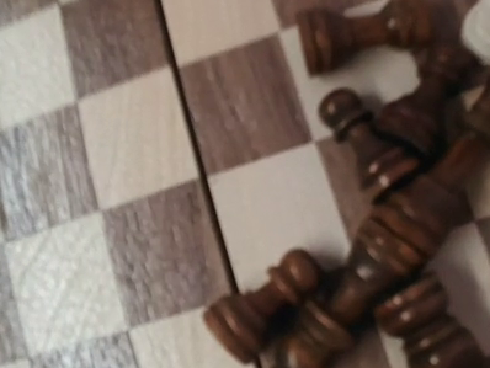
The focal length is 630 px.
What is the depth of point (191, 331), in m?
0.14
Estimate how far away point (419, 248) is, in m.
0.13
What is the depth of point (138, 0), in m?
0.17
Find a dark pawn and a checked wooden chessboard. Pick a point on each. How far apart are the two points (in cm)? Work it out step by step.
Dark pawn: at (236, 319), depth ≈ 12.8 cm
Checked wooden chessboard: at (152, 150), depth ≈ 15.5 cm
Offset in the image plane ≈ 4.3 cm
Depth offset = 15.5 - 12.8 = 2.7 cm
Total distance = sqrt(offset in the image plane^2 + depth offset^2) = sqrt(4.3^2 + 2.7^2) = 5.1 cm
